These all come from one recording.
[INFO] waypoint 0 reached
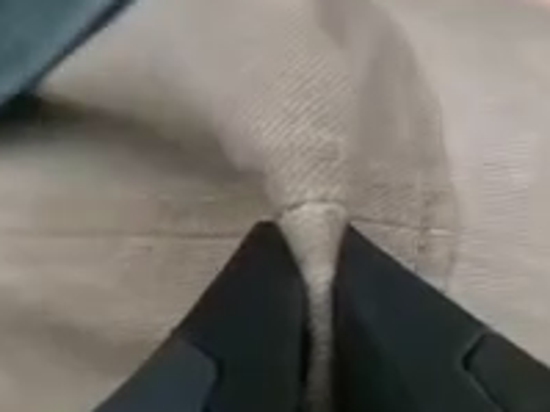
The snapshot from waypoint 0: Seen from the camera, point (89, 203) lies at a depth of 15 centimeters.
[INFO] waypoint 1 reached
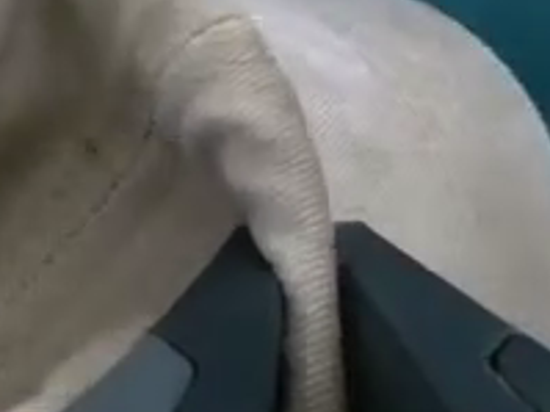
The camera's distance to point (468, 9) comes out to 23 centimeters.
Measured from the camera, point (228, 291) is 9 centimeters away.
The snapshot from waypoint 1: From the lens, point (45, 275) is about 14 centimeters away.
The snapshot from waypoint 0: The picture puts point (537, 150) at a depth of 17 centimeters.
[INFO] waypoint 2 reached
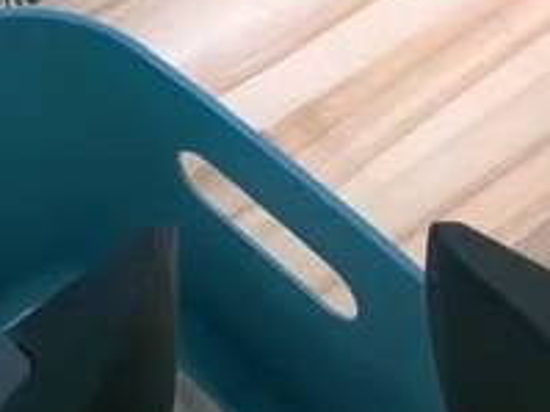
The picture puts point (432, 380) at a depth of 20 centimeters.
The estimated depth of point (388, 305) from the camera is 20 centimeters.
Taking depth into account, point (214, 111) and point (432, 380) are 8 centimeters apart.
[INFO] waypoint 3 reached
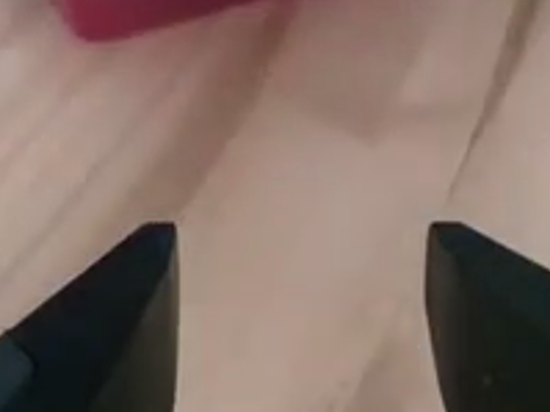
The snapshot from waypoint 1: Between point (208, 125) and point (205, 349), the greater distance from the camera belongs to point (208, 125).
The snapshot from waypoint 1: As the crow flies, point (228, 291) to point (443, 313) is 2 centimeters.
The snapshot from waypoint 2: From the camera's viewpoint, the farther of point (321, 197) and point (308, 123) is point (308, 123).
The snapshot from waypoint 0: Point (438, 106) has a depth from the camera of 17 centimeters.
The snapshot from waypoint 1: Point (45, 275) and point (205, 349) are 7 centimeters apart.
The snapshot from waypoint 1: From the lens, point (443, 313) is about 8 centimeters away.
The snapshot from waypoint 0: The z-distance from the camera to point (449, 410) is 7 centimeters.
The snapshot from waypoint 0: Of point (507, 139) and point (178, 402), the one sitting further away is point (507, 139).
